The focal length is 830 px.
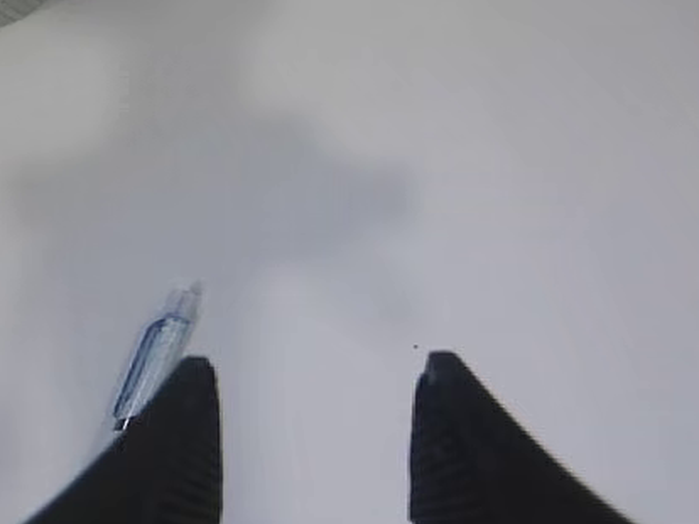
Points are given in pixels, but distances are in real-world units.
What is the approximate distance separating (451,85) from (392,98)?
0.03m

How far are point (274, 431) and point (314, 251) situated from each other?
7.8cm

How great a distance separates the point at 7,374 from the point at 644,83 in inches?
12.03

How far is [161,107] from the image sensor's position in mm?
371

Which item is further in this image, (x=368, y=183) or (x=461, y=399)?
(x=368, y=183)

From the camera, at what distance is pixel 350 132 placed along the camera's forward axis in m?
0.37

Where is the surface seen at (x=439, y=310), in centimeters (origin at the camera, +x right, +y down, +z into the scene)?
(3.9, 2.0, 35.9)

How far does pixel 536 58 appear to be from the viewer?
1.213 feet

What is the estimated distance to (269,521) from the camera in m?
0.35

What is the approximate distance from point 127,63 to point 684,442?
0.29 meters

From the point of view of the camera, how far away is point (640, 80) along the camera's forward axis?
367mm

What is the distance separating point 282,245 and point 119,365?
87 millimetres

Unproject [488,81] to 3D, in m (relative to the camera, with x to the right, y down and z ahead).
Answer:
(0.062, -0.081, 0.369)

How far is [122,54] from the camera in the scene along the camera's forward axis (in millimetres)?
374

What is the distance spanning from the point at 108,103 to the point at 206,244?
3.15 inches

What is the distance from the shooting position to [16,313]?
36.2 cm

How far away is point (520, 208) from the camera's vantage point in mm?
362

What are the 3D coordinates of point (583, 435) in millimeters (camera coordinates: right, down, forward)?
(96, 71, 352)

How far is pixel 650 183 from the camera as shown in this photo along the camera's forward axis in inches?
14.27

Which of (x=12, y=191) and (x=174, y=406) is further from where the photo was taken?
(x=12, y=191)

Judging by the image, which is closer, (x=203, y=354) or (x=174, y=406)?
(x=174, y=406)
